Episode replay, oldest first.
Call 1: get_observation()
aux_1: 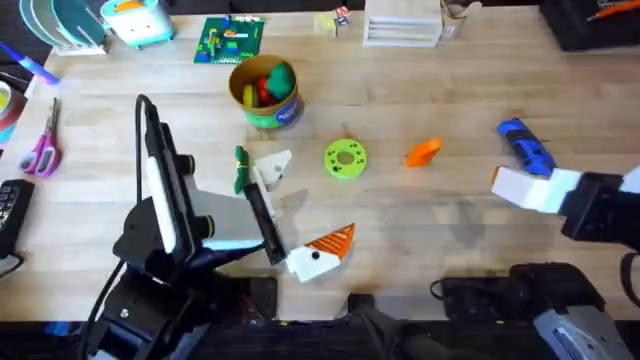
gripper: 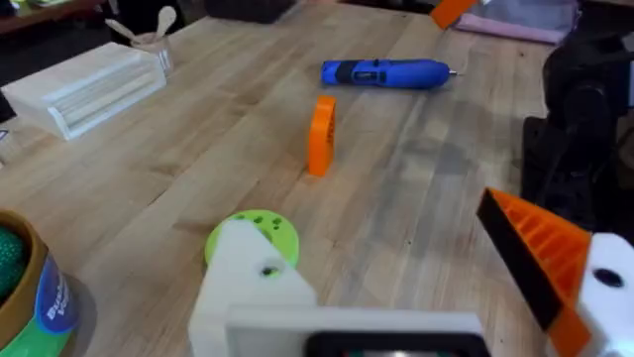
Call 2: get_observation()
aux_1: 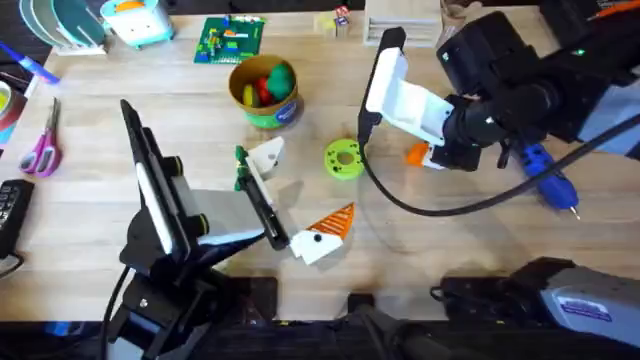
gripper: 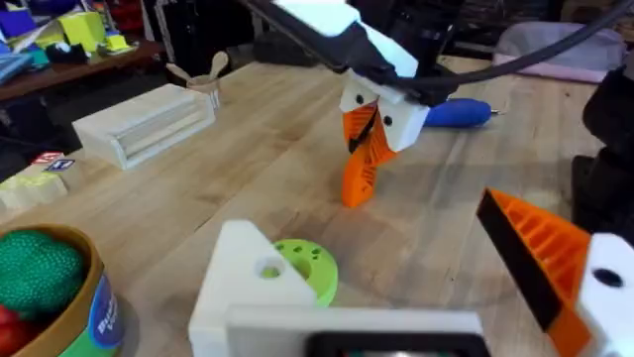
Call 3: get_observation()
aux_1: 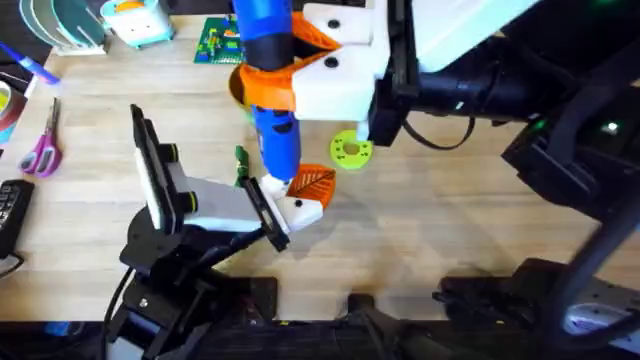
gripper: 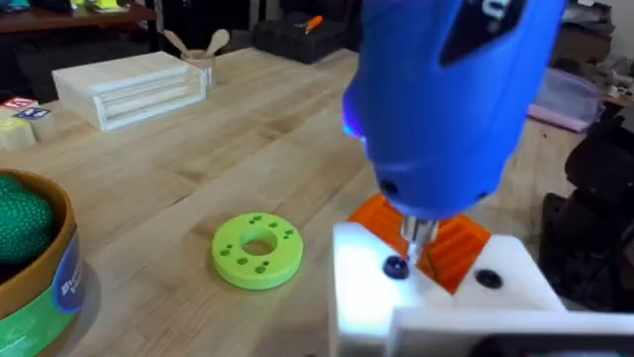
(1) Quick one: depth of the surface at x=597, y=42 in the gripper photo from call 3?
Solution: 160.8 cm
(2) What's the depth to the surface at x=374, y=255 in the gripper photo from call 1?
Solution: 36.3 cm
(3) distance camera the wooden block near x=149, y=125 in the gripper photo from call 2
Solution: 58.5 cm
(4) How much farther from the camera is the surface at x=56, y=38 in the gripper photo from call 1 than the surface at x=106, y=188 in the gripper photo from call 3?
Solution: 226.4 cm
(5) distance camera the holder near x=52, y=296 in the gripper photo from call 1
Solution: 25.7 cm
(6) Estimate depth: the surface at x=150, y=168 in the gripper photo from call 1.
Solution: 46.6 cm
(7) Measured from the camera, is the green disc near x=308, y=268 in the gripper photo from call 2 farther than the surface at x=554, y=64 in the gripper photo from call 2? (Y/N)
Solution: N
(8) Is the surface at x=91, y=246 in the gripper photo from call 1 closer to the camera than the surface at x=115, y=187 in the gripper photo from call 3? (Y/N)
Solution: Y
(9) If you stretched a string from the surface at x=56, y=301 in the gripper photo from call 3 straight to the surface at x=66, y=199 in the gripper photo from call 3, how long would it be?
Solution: 7.2 cm
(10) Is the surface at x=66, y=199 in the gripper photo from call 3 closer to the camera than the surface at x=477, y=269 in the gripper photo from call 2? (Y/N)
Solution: Y
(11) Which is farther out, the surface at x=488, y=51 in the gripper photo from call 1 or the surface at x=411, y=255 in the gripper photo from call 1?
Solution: The surface at x=488, y=51 in the gripper photo from call 1
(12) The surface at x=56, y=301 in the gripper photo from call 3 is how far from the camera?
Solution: 24.2 cm
